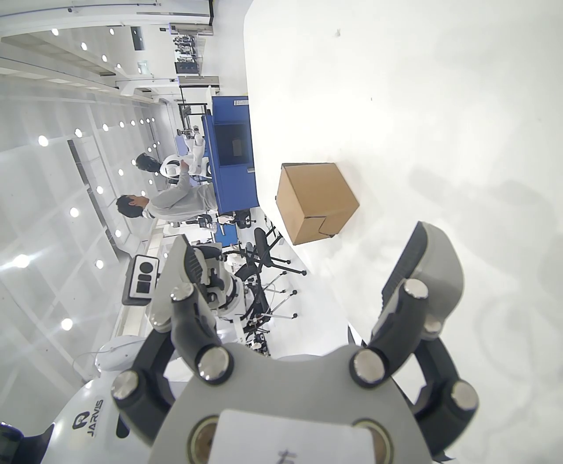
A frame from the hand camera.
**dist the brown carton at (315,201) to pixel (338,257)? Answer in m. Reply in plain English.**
~0.13 meters

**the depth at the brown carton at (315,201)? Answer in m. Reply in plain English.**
Estimated at 0.27 meters.

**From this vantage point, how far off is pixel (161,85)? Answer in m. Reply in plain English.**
Depth: 5.35 meters.

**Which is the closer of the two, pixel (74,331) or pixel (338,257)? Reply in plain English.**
Pixel (338,257), it seems.

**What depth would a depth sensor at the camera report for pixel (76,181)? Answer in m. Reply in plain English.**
It's 4.40 meters away.

